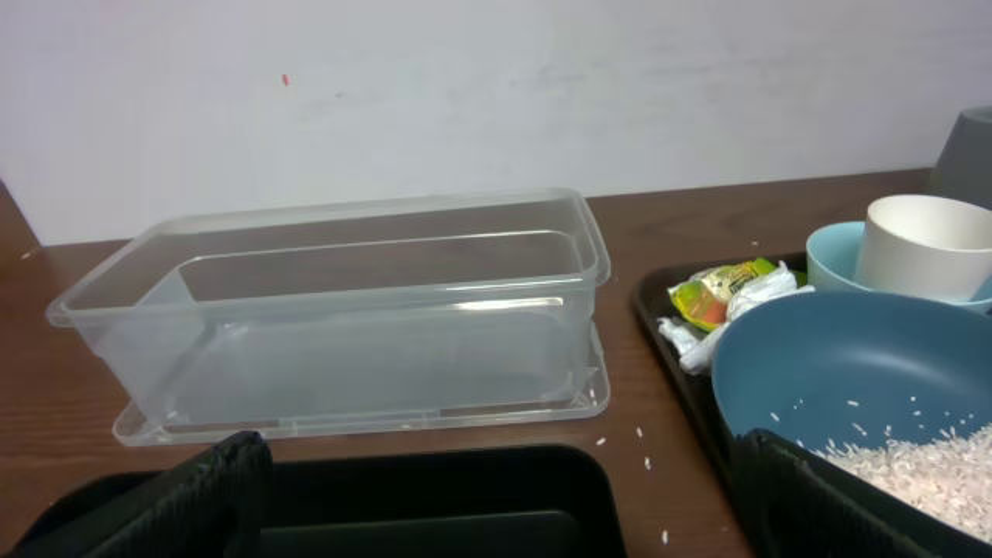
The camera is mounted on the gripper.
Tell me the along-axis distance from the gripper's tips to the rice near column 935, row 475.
Close to 11.5cm.
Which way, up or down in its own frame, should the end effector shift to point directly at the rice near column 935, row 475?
Move the gripper down.
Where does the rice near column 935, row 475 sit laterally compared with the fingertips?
22.3cm to the right or so.
